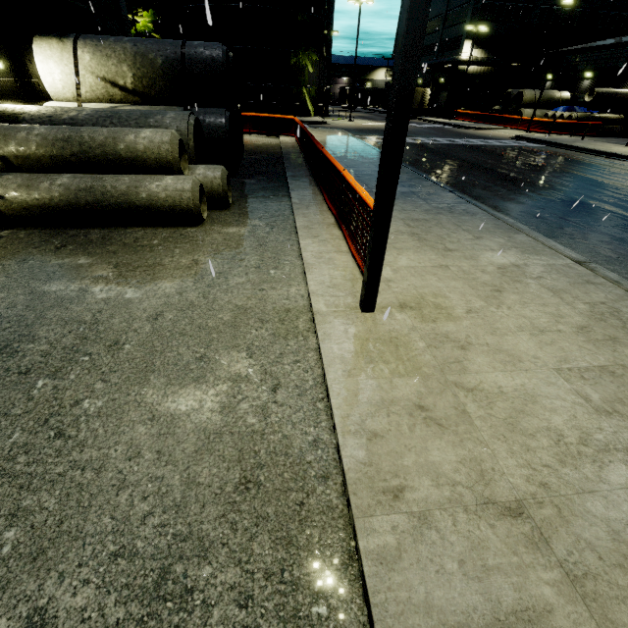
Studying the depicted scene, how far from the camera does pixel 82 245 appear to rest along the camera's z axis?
5910mm

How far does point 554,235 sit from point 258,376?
8286mm

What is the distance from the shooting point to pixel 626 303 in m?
4.65

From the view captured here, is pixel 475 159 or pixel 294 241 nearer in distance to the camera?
pixel 294 241

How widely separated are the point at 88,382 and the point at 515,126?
1744 inches

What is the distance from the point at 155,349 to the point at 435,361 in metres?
3.20

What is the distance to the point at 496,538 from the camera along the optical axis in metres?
2.09

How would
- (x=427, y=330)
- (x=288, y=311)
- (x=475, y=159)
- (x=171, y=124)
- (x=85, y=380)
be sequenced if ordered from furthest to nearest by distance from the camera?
1. (x=475, y=159)
2. (x=171, y=124)
3. (x=288, y=311)
4. (x=427, y=330)
5. (x=85, y=380)

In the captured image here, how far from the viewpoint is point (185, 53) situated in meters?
9.84

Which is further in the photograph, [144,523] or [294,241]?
[294,241]

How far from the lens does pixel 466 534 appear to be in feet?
6.89

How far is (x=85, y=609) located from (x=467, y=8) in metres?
60.6

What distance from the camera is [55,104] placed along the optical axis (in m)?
9.74

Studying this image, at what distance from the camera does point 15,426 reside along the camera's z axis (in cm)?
279

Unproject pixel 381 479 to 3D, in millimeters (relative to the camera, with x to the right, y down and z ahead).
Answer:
(510, 1254, 2381)

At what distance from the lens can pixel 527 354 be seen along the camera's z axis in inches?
143

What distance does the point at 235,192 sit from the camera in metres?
9.33

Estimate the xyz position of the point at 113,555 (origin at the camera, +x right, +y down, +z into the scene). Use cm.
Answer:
(-131, 158, 205)

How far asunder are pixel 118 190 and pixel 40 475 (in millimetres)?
5699

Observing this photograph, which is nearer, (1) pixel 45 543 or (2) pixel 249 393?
(1) pixel 45 543

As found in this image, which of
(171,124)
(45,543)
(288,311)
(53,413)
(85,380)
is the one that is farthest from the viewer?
(171,124)

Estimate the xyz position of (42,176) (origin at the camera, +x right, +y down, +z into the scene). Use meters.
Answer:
(-5.44, -2.77, 6.30)

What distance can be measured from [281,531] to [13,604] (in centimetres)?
159
